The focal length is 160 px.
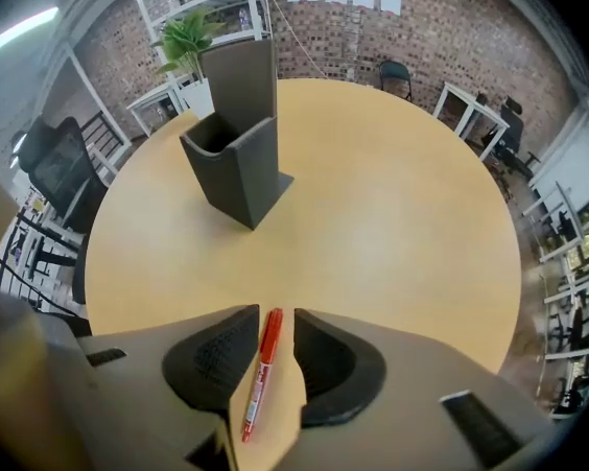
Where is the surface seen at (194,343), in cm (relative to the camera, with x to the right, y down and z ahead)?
(-4.3, 4.8, 5.4)

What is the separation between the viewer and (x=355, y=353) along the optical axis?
0.058 m

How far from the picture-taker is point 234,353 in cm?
7.2

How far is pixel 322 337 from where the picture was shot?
75mm

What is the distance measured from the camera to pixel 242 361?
7.8 cm

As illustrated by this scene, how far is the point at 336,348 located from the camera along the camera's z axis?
0.067 metres

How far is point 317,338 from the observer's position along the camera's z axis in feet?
0.255

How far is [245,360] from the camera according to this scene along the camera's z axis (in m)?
0.081

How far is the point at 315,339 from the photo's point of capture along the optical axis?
0.260 ft

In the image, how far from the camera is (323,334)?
0.074 m
